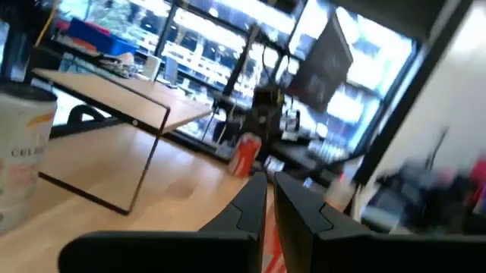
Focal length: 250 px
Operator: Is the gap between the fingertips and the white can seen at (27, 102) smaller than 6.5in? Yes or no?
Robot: no
